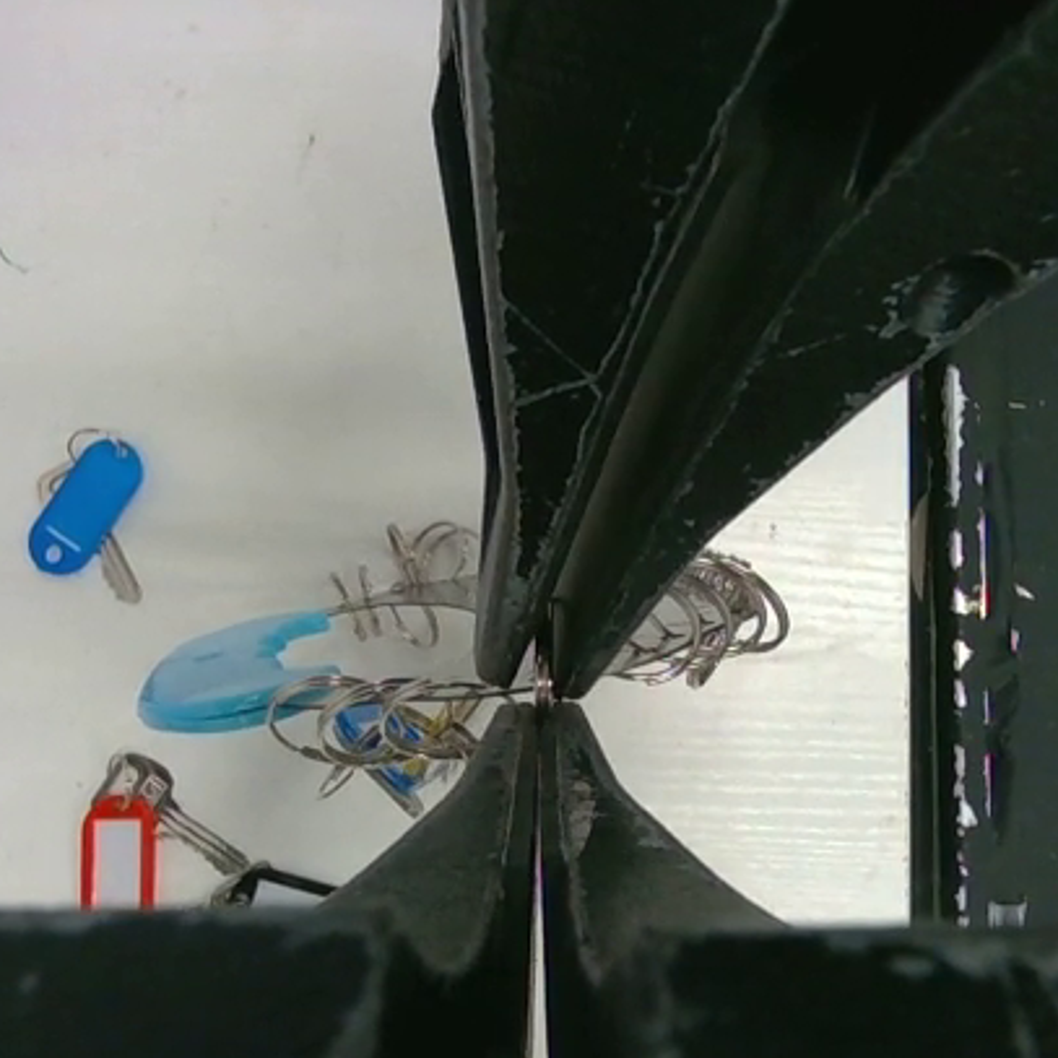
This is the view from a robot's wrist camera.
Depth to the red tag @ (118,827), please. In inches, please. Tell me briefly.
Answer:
Seen from the camera, the red tag @ (118,827) lies at a depth of 12.1 inches.
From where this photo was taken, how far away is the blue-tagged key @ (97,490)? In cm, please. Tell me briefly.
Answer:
The blue-tagged key @ (97,490) sits 32.3 centimetres from the camera.
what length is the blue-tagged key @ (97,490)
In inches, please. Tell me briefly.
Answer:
Measured along its longest side, the blue-tagged key @ (97,490) is about 1.9 inches.
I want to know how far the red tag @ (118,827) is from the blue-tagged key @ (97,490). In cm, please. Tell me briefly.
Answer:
Going straight from the red tag @ (118,827) to the blue-tagged key @ (97,490) covers 10.6 centimetres.
